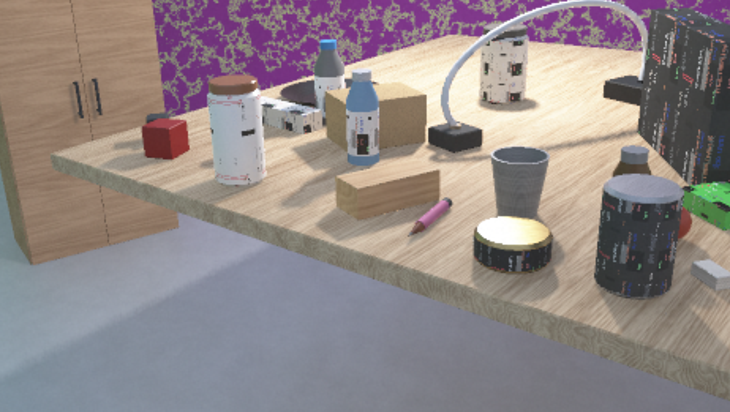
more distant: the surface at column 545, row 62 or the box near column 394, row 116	The surface at column 545, row 62.
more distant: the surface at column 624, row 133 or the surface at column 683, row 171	The surface at column 624, row 133.
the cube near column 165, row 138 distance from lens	1236 millimeters.
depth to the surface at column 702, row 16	1167 millimeters.
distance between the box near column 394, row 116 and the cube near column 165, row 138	370 millimeters.
